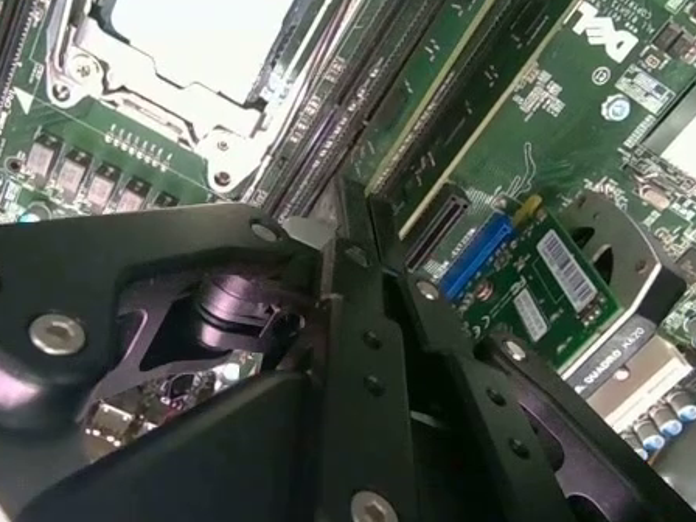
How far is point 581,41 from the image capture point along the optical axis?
18.1cm

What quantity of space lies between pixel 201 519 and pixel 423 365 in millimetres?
55

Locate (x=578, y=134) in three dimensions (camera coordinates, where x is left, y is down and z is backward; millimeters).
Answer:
(-72, -39, -195)

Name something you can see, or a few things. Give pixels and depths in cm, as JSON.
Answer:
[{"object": "socket", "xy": [207, 11], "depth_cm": 16.8}]

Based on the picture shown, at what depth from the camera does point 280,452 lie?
0.08 metres

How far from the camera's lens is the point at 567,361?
0.15 meters

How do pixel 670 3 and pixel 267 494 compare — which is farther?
pixel 670 3

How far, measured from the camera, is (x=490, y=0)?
0.542ft

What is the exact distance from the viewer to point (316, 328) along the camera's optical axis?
103 millimetres

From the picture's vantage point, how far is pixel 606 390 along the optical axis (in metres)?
0.24

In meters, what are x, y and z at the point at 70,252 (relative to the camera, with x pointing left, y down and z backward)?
(0.040, -0.001, -0.085)

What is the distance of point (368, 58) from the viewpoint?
0.18 metres

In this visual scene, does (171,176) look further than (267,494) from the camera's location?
Yes

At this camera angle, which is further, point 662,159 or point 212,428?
point 662,159

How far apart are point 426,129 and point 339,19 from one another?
4.2cm

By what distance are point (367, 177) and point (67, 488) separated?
0.15 metres

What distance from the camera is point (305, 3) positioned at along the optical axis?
0.17 m

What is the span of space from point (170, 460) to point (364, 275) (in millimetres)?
62
